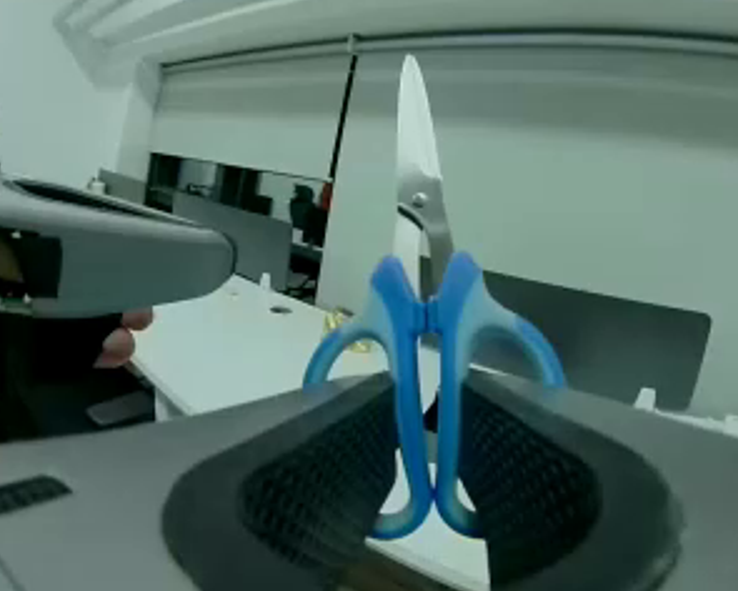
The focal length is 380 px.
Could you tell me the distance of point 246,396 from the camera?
73.9 centimetres

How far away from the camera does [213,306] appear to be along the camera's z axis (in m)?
1.15

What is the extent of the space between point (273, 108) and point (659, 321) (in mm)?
1799

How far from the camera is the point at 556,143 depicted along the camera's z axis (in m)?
1.01

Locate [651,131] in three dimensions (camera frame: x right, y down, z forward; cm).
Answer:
(82.7, -44.7, 83.3)

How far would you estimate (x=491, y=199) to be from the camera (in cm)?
115.8

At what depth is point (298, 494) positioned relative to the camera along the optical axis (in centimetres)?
8.3

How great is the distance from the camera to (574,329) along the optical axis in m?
0.83

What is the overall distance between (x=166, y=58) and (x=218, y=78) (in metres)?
0.63

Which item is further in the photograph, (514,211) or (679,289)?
(514,211)

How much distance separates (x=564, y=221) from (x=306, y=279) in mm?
1208

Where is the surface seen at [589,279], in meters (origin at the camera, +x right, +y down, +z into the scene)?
(0.656, -0.024, 1.020)

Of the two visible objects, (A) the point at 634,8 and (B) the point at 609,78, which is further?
(B) the point at 609,78

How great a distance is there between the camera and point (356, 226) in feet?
4.88

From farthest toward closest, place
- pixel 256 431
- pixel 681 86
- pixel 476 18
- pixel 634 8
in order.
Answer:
pixel 476 18, pixel 681 86, pixel 634 8, pixel 256 431

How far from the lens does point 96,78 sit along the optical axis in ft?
8.53

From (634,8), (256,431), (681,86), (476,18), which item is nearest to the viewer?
(256,431)

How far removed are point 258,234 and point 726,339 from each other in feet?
5.15

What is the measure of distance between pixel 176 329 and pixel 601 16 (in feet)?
4.87

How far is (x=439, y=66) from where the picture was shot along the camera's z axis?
1.19 metres

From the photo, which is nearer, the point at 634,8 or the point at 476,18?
the point at 634,8

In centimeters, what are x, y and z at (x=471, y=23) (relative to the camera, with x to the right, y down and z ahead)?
(33.2, -92.8, 103.7)

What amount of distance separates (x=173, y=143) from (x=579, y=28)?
2.43 meters
